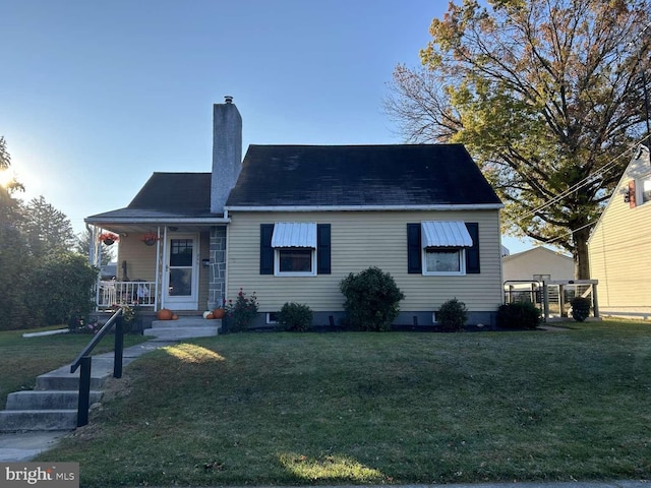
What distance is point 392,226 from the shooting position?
12.6 meters

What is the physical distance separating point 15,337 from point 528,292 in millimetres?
16583

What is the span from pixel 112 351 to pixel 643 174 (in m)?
18.2

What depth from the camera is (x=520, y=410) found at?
549cm

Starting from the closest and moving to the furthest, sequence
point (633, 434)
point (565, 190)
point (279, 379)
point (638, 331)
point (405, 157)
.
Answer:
point (633, 434) → point (279, 379) → point (638, 331) → point (405, 157) → point (565, 190)

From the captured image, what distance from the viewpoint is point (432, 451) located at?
14.4 ft

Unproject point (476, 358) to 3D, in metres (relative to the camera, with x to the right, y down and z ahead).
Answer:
(2.58, 1.95, 7.64)

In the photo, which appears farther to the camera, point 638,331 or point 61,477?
point 638,331

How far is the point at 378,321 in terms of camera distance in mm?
11320

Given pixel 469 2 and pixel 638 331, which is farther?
pixel 469 2

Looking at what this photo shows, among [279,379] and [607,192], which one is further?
[607,192]

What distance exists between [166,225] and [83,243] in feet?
207

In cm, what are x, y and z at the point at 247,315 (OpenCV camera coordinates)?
(-205, 189, 1181)

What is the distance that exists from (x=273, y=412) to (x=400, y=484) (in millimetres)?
2138

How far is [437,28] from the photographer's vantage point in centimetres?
2075

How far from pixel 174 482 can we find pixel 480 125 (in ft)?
60.3

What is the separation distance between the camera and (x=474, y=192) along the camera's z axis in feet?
42.8

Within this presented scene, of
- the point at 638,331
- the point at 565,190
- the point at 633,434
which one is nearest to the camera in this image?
the point at 633,434

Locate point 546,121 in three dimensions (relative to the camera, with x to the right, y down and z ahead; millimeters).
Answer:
(9771, -5413, 19766)

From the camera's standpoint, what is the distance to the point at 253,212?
41.6ft

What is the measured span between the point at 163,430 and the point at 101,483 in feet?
4.07

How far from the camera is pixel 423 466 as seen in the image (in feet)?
13.4

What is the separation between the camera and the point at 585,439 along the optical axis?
4645mm
